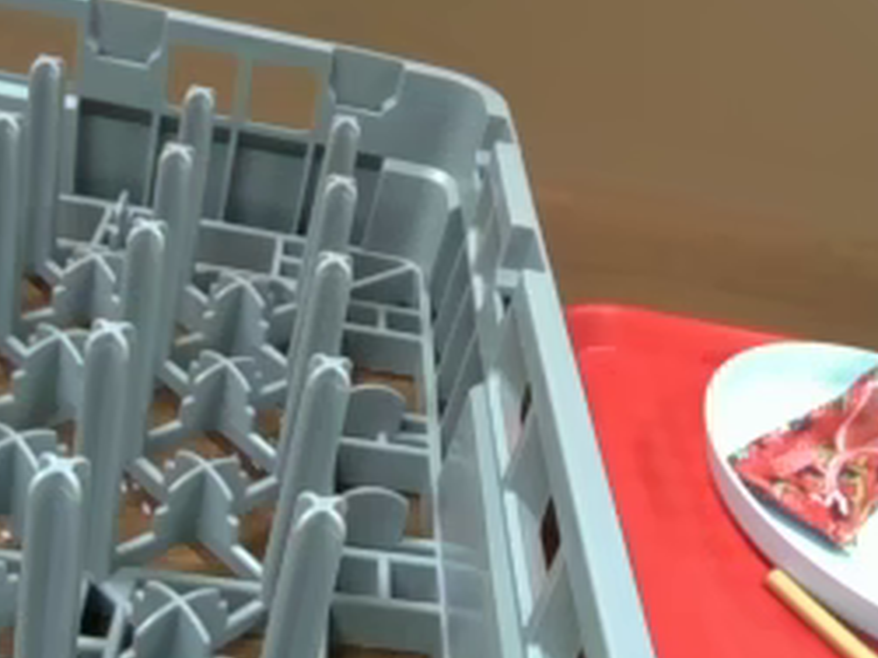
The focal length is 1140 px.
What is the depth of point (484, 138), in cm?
43.3
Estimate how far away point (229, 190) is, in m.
0.473
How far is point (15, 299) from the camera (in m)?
0.379
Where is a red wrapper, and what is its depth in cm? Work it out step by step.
Position in the image: (820, 467)
Endpoints: (814, 410), (877, 507)
Apparent size = √((877 - 814)² + (507 - 410)²) = 116 px
True size ≈ 4.5 cm
Distance from the camera = focal length · true size / apparent size = 1140 · 4.5 / 116 = 44.2 cm
